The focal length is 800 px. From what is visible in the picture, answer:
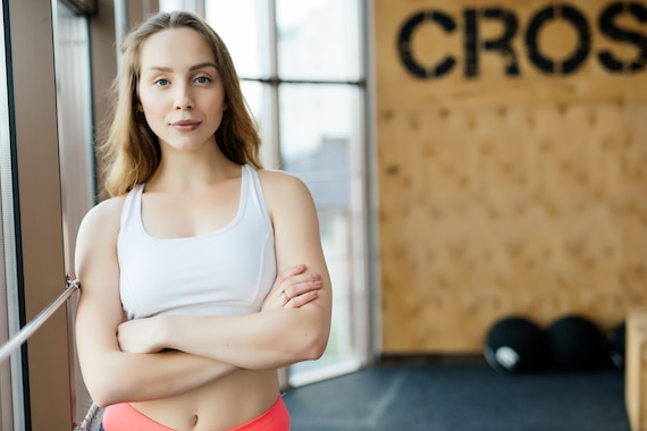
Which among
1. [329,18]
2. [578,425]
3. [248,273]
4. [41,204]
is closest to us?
[248,273]

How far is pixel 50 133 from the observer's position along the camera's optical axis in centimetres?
193

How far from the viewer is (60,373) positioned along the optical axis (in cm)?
209

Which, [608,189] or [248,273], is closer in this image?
[248,273]

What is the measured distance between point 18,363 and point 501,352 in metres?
3.45

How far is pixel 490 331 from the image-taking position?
16.5 feet

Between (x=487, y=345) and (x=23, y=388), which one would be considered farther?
(x=487, y=345)

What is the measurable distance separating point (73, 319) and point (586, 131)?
12.1ft

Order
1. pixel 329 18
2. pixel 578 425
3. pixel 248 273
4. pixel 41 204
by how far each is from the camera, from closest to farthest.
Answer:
pixel 248 273, pixel 41 204, pixel 578 425, pixel 329 18

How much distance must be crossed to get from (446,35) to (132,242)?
3.92 meters

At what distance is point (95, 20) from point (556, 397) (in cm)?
316

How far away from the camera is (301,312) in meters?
1.50

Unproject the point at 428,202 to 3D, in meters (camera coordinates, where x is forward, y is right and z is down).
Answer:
(5.13, 0.67, -0.08)

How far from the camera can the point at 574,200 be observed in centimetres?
513

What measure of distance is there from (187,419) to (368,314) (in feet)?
12.3

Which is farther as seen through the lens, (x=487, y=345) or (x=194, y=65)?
(x=487, y=345)

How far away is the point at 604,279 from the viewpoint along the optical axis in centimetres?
515

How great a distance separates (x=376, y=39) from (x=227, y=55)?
3593 millimetres

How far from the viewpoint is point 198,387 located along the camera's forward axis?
1.47 meters

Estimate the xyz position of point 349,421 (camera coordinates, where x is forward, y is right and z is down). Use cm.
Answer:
(416, 13, 107)

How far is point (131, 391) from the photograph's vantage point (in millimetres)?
1431

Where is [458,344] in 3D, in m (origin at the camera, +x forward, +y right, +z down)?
(5.20, 0.87, 0.84)

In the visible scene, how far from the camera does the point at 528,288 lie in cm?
516
